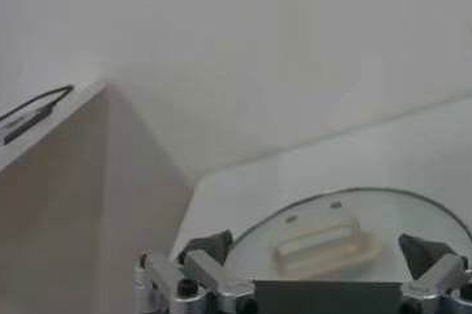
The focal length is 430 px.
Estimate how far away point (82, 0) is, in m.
0.606
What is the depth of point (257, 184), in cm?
62.5
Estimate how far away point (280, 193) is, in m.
0.583
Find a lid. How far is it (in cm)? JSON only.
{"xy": [326, 240], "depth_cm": 39.4}
